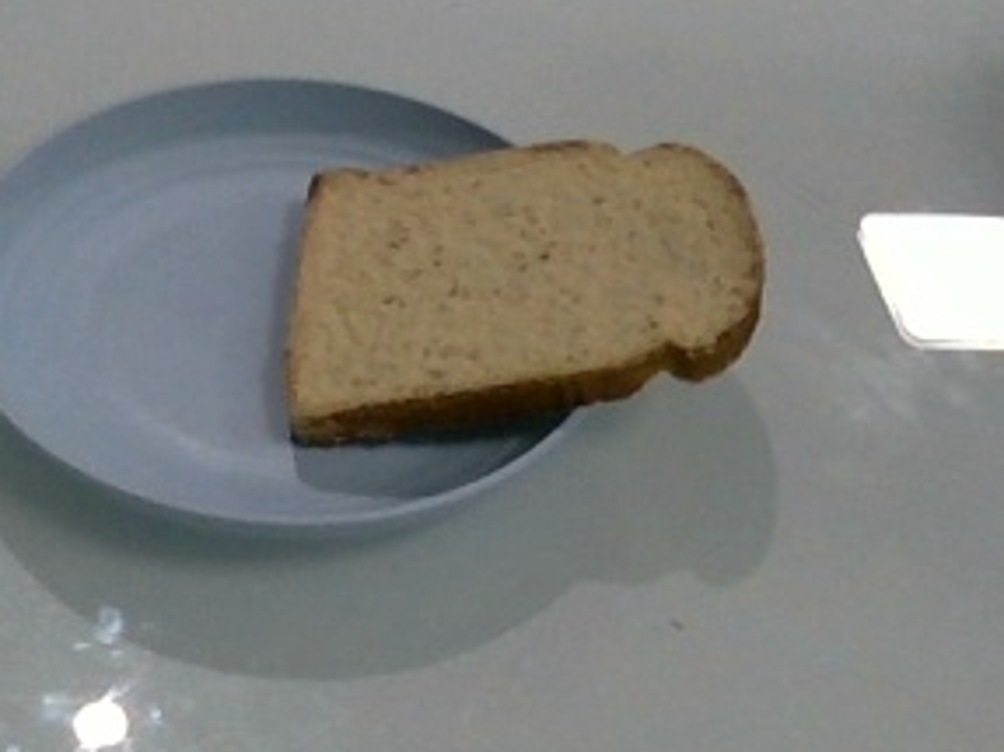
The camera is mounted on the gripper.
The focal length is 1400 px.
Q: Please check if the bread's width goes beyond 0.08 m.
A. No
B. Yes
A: B. Yes
